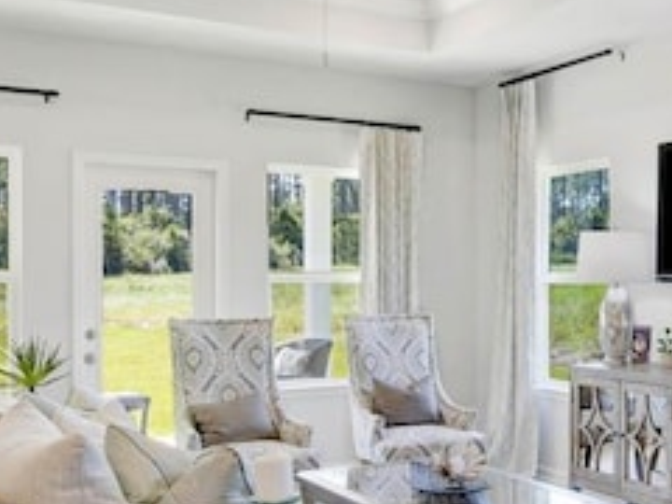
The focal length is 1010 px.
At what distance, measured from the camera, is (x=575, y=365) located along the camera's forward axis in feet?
17.3

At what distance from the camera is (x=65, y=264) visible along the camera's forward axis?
6260 millimetres

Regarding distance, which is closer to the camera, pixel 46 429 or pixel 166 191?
pixel 46 429

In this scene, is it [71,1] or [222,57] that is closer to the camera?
[71,1]

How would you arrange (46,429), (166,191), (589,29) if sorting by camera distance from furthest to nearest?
1. (166,191)
2. (589,29)
3. (46,429)

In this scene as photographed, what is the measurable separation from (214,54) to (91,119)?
0.82 metres

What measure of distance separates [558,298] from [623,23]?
1.94 meters

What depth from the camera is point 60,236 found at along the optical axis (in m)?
6.25

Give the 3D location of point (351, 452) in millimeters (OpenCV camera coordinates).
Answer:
(118, 1343, 6892)

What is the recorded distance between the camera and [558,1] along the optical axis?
16.7ft

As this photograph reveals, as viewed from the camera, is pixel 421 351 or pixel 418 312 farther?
pixel 418 312

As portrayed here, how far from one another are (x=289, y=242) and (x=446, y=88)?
158 centimetres

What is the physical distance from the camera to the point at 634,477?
481 centimetres

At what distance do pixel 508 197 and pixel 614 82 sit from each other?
1.16 metres

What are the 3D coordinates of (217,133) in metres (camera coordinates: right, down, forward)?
(-0.70, -0.73, 6.61)

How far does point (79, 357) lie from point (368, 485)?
2.71 metres

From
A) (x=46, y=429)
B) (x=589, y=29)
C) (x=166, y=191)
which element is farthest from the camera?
(x=166, y=191)

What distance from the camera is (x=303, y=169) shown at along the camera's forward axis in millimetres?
6842

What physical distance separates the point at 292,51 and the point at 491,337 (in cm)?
236

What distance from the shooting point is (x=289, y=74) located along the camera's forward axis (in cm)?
680

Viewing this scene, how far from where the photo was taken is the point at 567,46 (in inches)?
232

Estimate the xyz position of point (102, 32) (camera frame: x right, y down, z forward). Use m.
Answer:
(-1.25, -1.22, 6.11)

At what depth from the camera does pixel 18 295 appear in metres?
6.19
